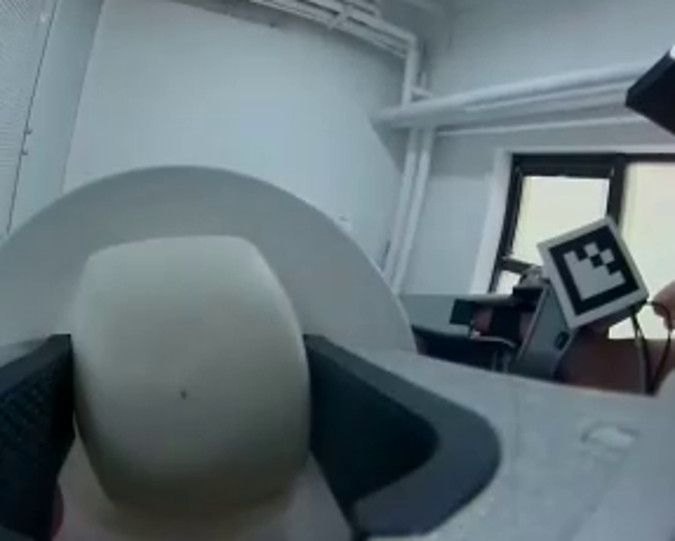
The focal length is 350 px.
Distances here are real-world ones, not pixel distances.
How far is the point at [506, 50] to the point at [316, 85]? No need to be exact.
Straight line: 172 cm.

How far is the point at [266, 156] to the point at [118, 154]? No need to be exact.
Straight line: 134 cm.

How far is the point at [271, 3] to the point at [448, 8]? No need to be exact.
Straight line: 183 cm.

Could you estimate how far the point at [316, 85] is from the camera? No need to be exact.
317 cm or so.

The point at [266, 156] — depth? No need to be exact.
I'd say 307 cm.

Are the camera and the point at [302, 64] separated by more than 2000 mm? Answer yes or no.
yes

